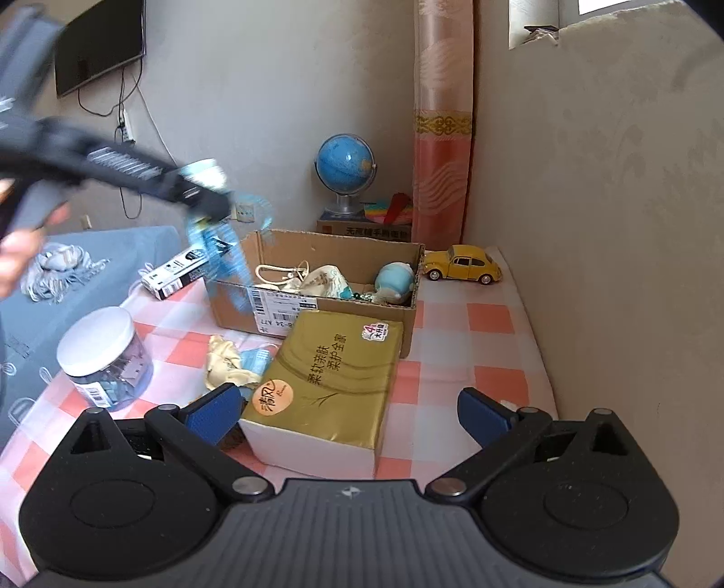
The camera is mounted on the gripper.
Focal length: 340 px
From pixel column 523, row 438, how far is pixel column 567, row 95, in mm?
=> 376 mm
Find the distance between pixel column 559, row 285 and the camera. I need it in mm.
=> 314 mm
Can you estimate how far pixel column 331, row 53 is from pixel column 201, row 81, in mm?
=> 561 mm
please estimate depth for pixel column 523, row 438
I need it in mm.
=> 72 mm
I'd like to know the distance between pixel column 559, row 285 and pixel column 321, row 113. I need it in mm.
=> 1138 mm
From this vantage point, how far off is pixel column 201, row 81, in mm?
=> 1062 mm
